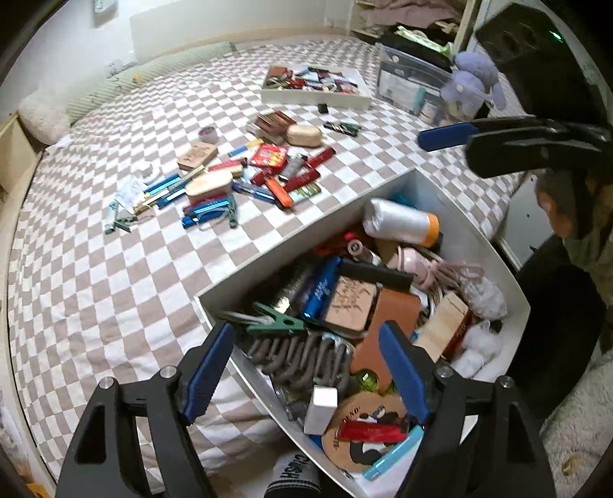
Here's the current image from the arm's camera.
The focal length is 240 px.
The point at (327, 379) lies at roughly 0.187 m from the camera.
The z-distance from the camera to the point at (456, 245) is 0.284 m.
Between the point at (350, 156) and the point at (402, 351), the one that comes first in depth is the point at (402, 351).
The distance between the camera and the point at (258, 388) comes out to 0.164 m.
